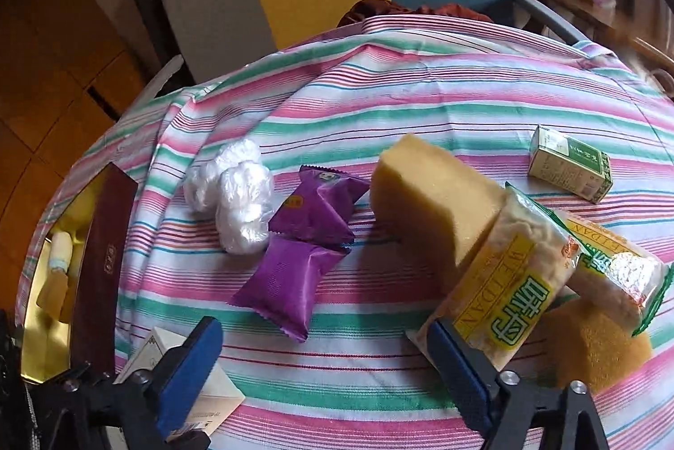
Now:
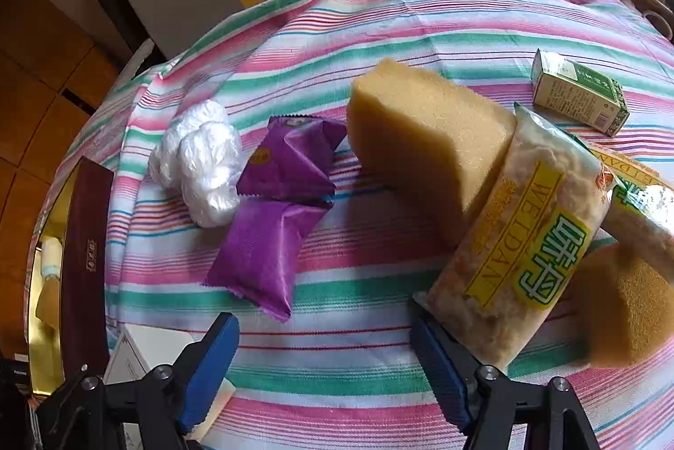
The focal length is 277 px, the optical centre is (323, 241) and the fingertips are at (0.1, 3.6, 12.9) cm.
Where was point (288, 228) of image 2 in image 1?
[312, 265]
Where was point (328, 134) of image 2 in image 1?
[351, 189]
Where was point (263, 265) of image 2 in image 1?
[288, 293]
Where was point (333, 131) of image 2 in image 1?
[355, 187]
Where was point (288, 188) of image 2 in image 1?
[315, 232]
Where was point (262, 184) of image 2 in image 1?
[292, 225]
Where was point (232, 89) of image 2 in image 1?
[266, 130]
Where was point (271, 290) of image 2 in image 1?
[293, 315]
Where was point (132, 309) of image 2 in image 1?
[149, 315]
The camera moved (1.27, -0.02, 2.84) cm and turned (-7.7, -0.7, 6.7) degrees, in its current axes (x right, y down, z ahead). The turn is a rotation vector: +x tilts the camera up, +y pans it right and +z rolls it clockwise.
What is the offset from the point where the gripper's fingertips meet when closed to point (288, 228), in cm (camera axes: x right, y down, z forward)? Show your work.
In image 1: (312, 265)
Lens distortion: small
With the camera's turn undone = (312, 265) rotated by (7.7, 0.7, -6.7) degrees = (316, 229)
Parallax in x = 316 − 288 = 28 px
Pixels from centre = 316 − 323 = -7 px
Depth = (focal length × move right − pixels from centre × move ahead) / parallax = (277 × 1.27 − (-7) × 2.84) / 28 = (351.79 − (-19.88)) / 28 = 371.67 / 28 = 13.3 cm
Right of the camera = (x − centre x) × depth / focal length = (288 − 323) × 13.3 / 277 = -1.7 cm
Down from the camera = (y − centre y) × depth / focal length = (228 − 241) × 13.3 / 277 = -0.6 cm
Offset = (right, down, depth) − fingertips = (-1.7, -0.6, 13.3) − (0.1, 3.6, 12.9) = (-1.8, -4.2, 0.4) cm
Between the fingers? no
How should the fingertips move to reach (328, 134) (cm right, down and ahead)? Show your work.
In image 1: (351, 189)
Lens distortion: small
With the camera's turn undone = (351, 189) rotated by (7.7, 0.7, -6.7) degrees = (347, 146)
Parallax in x = 347 − 328 = 19 px
Pixels from centre = 347 − 323 = 24 px
Depth = (focal length × move right − pixels from centre × move ahead) / parallax = (277 × 1.27 − 24 × 2.84) / 19 = (351.79 − 68.16) / 19 = 283.63 / 19 = 14.9 cm
Right of the camera ≈ 0.2 cm
Down from the camera ≈ -6.1 cm
Offset = (right, down, depth) − fingertips = (0.2, -6.1, 14.9) − (0.1, 3.6, 12.9) = (0.1, -9.7, 2.0) cm
Between the fingers? no
